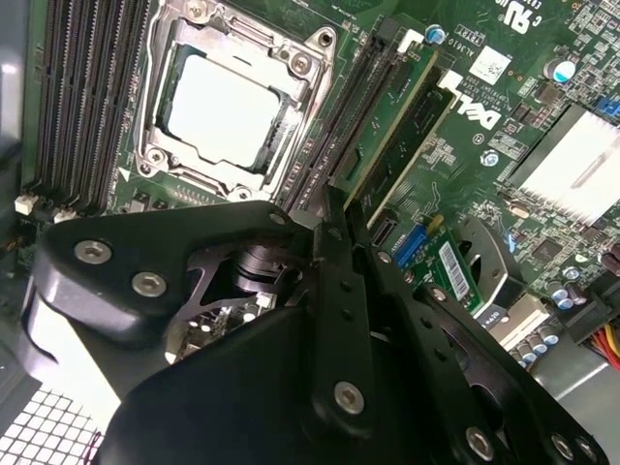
Who is nearer to the camera, the surface at 135,349 or the socket at 218,107?
the surface at 135,349
Let me know the depth of the surface at 120,22.
roughly 16.0 centimeters
Estimate how far from the lens the surface at 49,154 is.
roughly 19.5 centimeters
Is it the case that the surface at 516,83 is closer to the camera than the surface at 589,287?
yes
camera-to-surface at 464,195 minus camera-to-surface at 193,285?
roughly 9.5 centimeters
If I drew a straight line from the surface at 49,154 to the socket at 218,107, how long would it be?
roughly 9.7 centimeters
